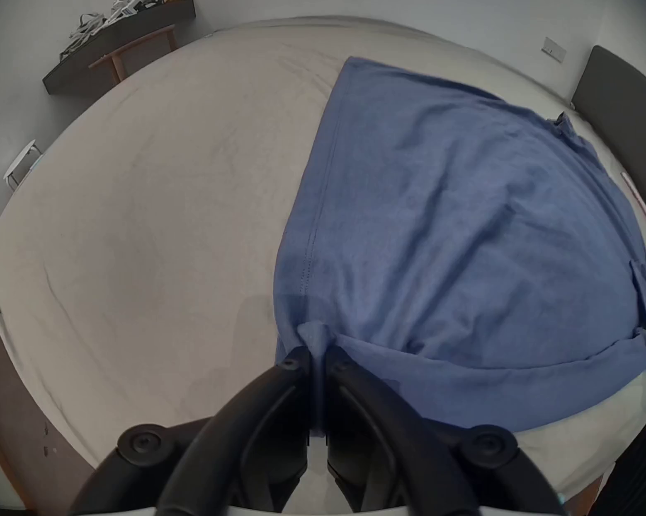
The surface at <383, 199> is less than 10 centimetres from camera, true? no
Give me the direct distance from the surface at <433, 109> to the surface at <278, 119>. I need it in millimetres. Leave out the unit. 191
